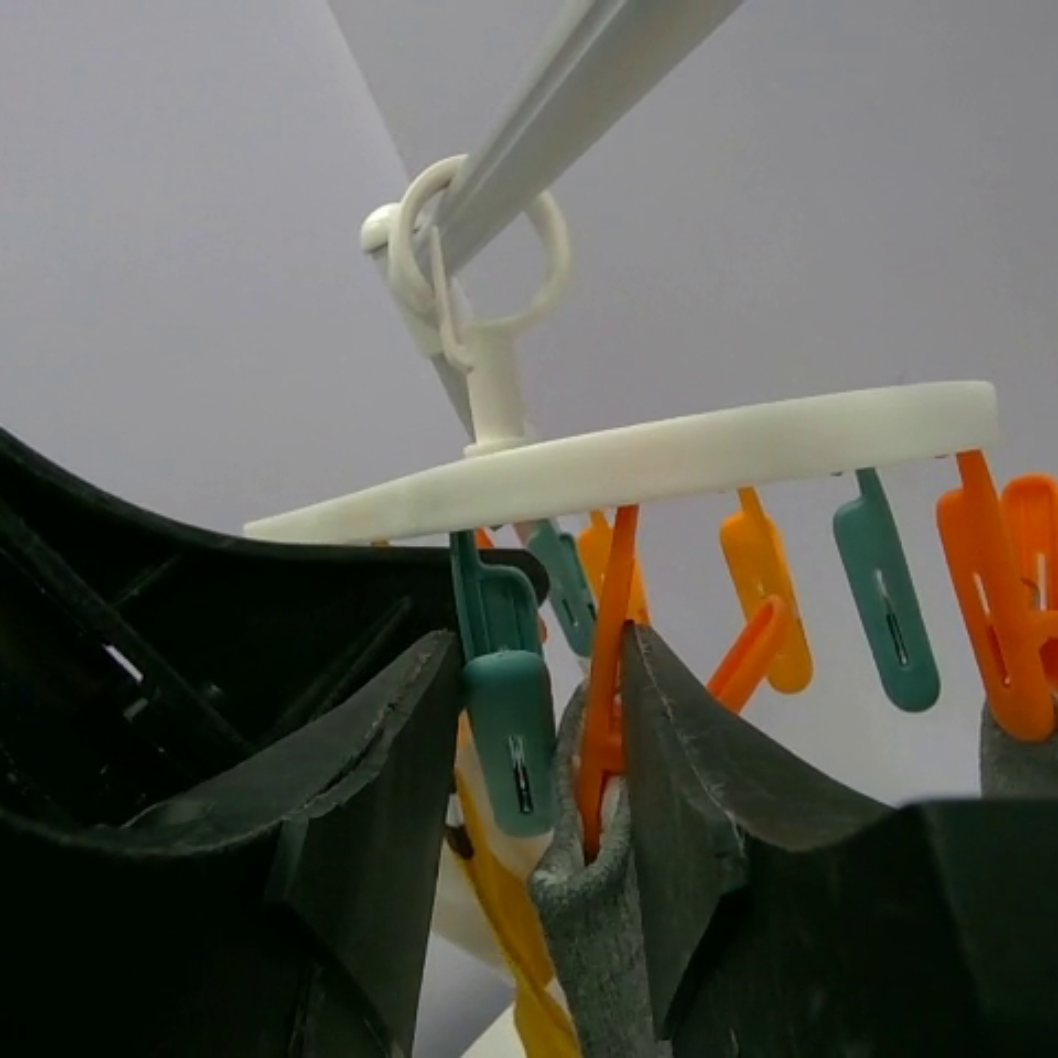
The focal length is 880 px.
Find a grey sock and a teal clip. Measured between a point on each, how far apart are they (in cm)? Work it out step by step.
Grey sock: at (587, 902), depth ≈ 13.4 cm
Teal clip: at (508, 677), depth ≈ 15.5 cm
Gap across the image ≈ 3.4 cm
Depth gap = 15.5 − 13.4 = 2.1 cm
Distance = √(gap across the image² + depth gap²) = √(3.4² + 2.1²) = 4.0 cm
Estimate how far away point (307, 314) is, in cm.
65.8
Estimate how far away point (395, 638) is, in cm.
17.7
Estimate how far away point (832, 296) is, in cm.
49.4
